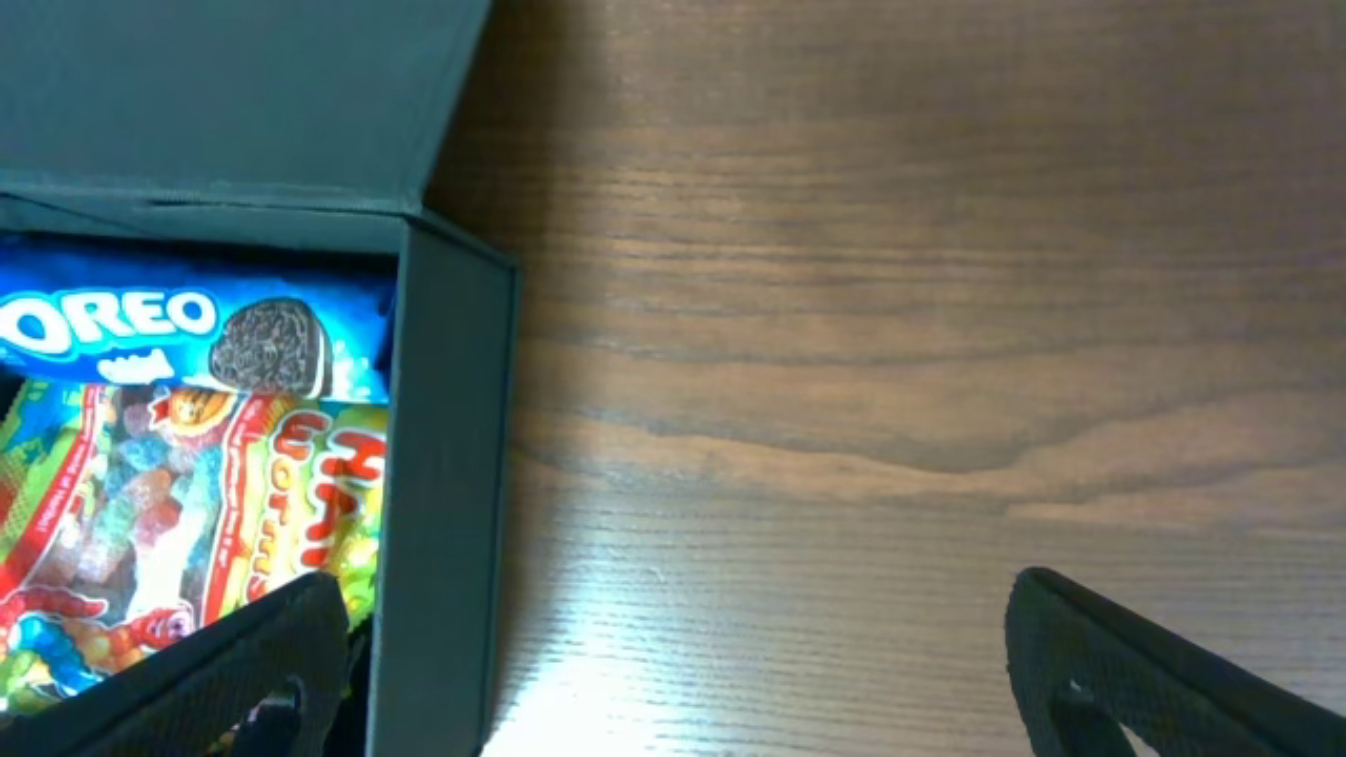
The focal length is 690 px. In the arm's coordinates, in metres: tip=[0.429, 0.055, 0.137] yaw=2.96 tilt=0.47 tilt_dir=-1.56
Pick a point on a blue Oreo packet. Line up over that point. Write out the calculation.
Blue Oreo packet: pixel (123, 314)
Going straight down, the gripper lands at: (710, 487)
Error right in the picture ≈ -0.186 m
Error up in the picture ≈ 0.057 m
Picture right, in the arm's axes = (cos(yaw), sin(yaw)) = (cos(2.96), sin(2.96)) = (-0.984, 0.181)
Picture up, in the arm's axes = (-sin(yaw), cos(yaw)) = (-0.181, -0.984)
Move = error right · picture right + error up · picture up = -0.186 · (-0.984, 0.181) + 0.057 · (-0.181, -0.984) = (0.173, -0.090) m
Goal = tip + move = (0.429, 0.055) + (0.173, -0.090) = (0.602, -0.035) m
Distance to move = √(0.173² + (-0.090)²) = 0.195 m
Lined up before moving (within 0.02 m)? 0.195 ≥ 0.02, so no
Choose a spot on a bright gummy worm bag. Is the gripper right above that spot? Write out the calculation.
Bright gummy worm bag: pixel (190, 495)
Going straight down, the gripper lands at: (710, 487)
Error right in the picture ≈ -0.177 m
Error up in the picture ≈ -0.003 m
Picture right, in the arm's axes = (cos(yaw), sin(yaw)) = (cos(2.96), sin(2.96)) = (-0.984, 0.181)
Picture up, in the arm's axes = (-sin(yaw), cos(yaw)) = (-0.181, -0.984)
Move = error right · picture right + error up · picture up = -0.177 · (-0.984, 0.181) + (-0.003) · (-0.181, -0.984) = (0.175, -0.029) m
Goal = tip + move = (0.429, 0.055) + (0.175, -0.029) = (0.604, 0.026) m
Distance to move = √(0.175² + (-0.029)²) = 0.177 m
Lined up (within 0.02 m)? 0.177 ≥ 0.02, so no
